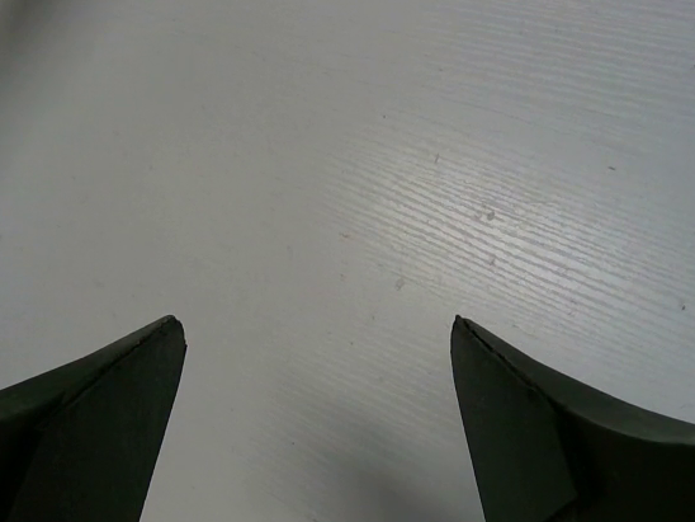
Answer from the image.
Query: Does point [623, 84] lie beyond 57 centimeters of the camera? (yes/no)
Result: no
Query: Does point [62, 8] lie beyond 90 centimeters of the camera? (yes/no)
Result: no
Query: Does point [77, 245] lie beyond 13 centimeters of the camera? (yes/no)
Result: yes
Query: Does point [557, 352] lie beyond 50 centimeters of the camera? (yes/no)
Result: no
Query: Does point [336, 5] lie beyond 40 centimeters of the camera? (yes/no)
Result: no
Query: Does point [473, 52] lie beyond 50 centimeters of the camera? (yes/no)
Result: no
